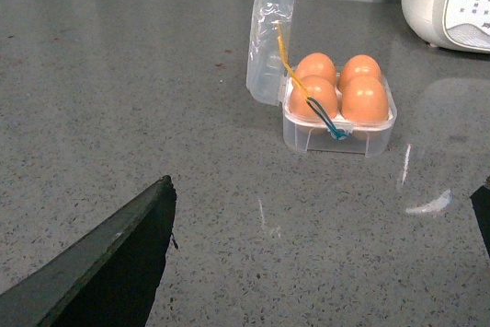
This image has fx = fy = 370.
<question>Within 3 centimeters, is the end effector aimed at the box at (268, 83)?</question>
<answer>No.</answer>
<question>What forward advance puts the fingertips level with the box at (268, 83) in cm? Answer in a sentence.</question>
<answer>The remaining forward travel before the fingers are even with the box at (268, 83) is 19.7 centimeters.</answer>
